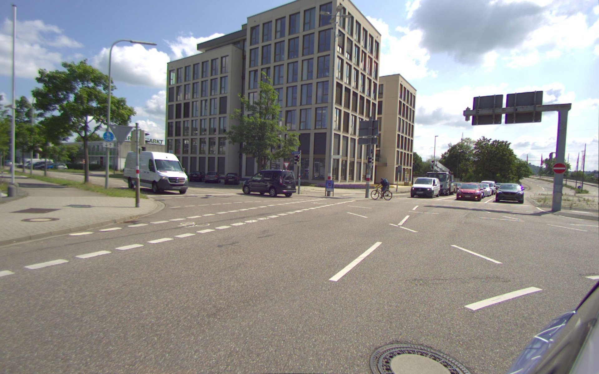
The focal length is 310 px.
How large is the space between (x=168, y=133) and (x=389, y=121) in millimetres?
47598

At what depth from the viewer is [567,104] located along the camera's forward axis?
56.1 ft

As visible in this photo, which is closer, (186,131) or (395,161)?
(186,131)

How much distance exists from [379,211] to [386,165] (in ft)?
186

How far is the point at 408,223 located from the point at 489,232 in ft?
7.38

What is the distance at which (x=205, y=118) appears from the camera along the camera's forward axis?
58791 mm

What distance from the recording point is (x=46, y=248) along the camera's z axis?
5654 mm

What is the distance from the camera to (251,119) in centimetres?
3168

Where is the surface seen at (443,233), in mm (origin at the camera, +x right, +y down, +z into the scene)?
(4088, 1324, 8559)

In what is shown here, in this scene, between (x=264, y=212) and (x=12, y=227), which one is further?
(x=264, y=212)

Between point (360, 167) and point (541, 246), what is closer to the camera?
point (541, 246)

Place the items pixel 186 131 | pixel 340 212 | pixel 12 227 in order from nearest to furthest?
pixel 12 227, pixel 340 212, pixel 186 131

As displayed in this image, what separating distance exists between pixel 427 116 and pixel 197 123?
5145 cm

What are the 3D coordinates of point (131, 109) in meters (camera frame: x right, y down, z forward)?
(-11.14, -4.84, 21.02)

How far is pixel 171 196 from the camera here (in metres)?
17.6

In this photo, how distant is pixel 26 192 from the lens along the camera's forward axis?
1447cm

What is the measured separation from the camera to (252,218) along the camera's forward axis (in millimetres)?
10244

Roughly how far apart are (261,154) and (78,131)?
16.5 meters

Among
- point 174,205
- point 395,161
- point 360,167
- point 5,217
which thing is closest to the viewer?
point 5,217

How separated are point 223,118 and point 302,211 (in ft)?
154

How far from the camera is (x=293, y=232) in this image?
8048mm

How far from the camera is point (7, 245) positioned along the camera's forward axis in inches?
234

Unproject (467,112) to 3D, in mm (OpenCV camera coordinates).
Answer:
(11107, -4387, 19971)
